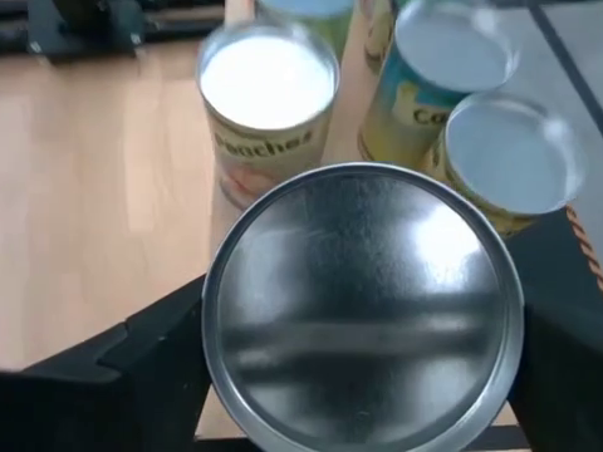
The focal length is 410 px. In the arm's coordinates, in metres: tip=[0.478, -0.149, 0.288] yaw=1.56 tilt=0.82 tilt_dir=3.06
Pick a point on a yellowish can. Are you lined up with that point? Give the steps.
Yellowish can: at (504, 156)
Going straight down, the gripper lands at: (353, 295)
Error right in the image ≈ 0.082 m
Error up in the image ≈ 0.083 m
Image right, in the arm's axes = (cos(yaw), sin(yaw)) = (cos(1.56), sin(1.56)) = (0.011, 1.000)
Image up, in the arm's axes = (-sin(yaw), cos(yaw)) = (-1.000, 0.011)
Move = error right * image right + error up * image up = 0.082 * (0.011, 1.000) + 0.083 * (-1.000, 0.011) = (-0.082, 0.083) m
Target = tip + move = (0.478, -0.149) + (-0.082, 0.083) = (0.396, -0.066) m
Length of the move = sqrt((-0.082)^2 + 0.083^2) = 0.117 m
Lined up (within 0.02 m)? 0.117 >= 0.02, so no
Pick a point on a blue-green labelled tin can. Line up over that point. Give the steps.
Blue-green labelled tin can: at (319, 20)
Going straight down, the gripper lands at: (353, 295)
Error right in the image ≈ -0.004 m
Error up in the image ≈ 0.188 m
Image right, in the arm's axes = (cos(yaw), sin(yaw)) = (cos(1.56), sin(1.56)) = (0.011, 1.000)
Image up, in the arm's axes = (-sin(yaw), cos(yaw)) = (-1.000, 0.011)
Move = error right * image right + error up * image up = -0.004 * (0.011, 1.000) + 0.188 * (-1.000, 0.011) = (-0.188, -0.002) m
Target = tip + move = (0.478, -0.149) + (-0.188, -0.002) = (0.290, -0.151) m
Length of the move = sqrt((-0.188)^2 + (-0.002)^2) = 0.188 m
Lined up to begin with (within 0.02 m)? 0.188 >= 0.02, so no
